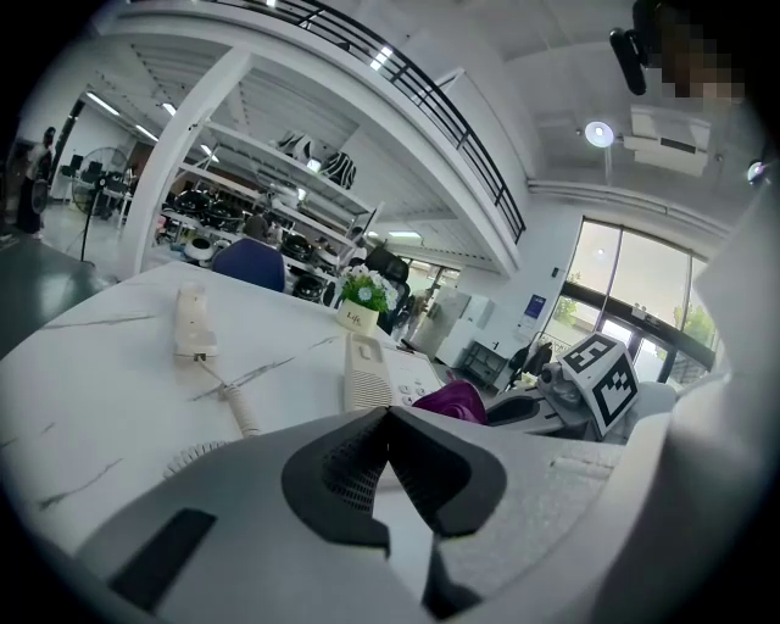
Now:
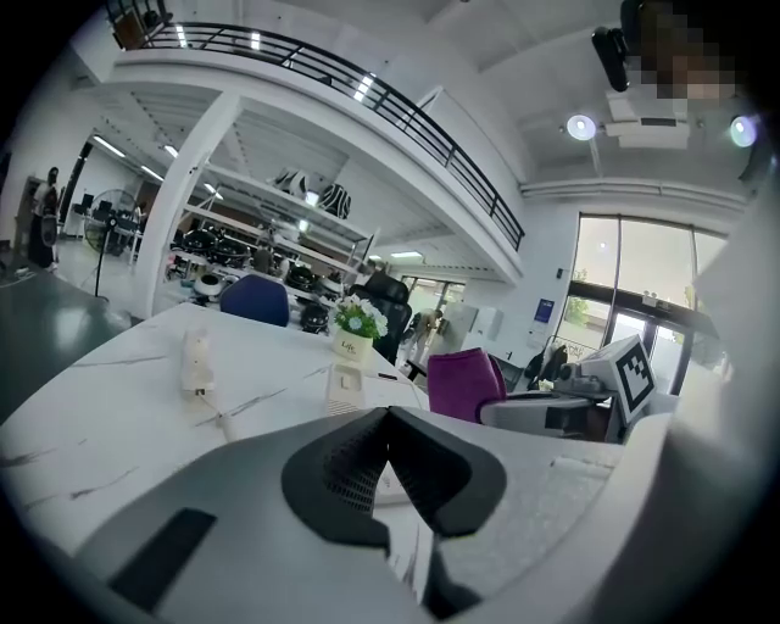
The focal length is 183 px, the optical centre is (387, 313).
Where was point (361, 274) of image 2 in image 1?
[360, 249]
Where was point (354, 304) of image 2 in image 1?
[363, 274]
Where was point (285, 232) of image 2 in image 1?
[285, 197]
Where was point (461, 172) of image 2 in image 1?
[471, 157]
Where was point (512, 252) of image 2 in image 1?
[511, 245]
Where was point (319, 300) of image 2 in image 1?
[314, 271]
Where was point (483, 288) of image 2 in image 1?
[477, 276]
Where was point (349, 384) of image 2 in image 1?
[369, 354]
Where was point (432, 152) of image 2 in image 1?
[445, 133]
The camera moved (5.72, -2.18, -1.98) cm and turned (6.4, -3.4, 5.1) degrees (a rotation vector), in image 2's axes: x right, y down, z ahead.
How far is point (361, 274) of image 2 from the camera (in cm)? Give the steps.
Match in image 1: (360, 249)
Lens distortion: small
Without the rotation = (360, 249) rotated by (-6.4, 3.4, -5.1) degrees = (367, 274)
Disparity in x = 367 - 361 = 6 px, too small to triangulate
Estimated depth: about 197.4 cm
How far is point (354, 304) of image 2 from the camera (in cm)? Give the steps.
Match in image 1: (363, 274)
Lens distortion: small
Without the rotation = (363, 274) rotated by (-6.4, 3.4, -5.1) degrees = (372, 297)
Disparity in x = 372 - 354 = 18 px
Pixels from centre = 372 - 387 = -15 px
Depth = (focal length * move right - pixels from centre * move ahead) / disparity = (183 * 5.72 - (-15) * (-1.98)) / 18 = (1046.76 - 29.7) / 18 = 1017.06 / 18 = 56.5 cm
